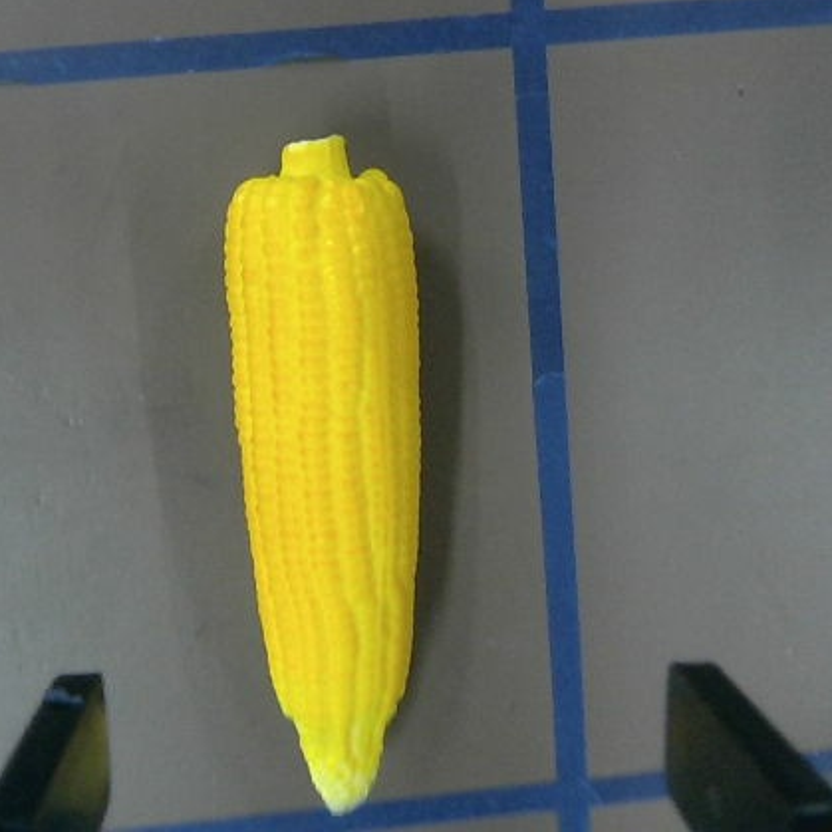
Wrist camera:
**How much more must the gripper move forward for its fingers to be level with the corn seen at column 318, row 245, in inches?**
approx. 2.9 inches

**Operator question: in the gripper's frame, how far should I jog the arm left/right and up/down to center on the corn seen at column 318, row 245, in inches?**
0.4 inches left, then 3.1 inches up

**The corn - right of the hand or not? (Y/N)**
N

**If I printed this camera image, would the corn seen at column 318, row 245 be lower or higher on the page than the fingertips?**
higher

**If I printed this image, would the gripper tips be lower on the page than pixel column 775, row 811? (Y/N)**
N

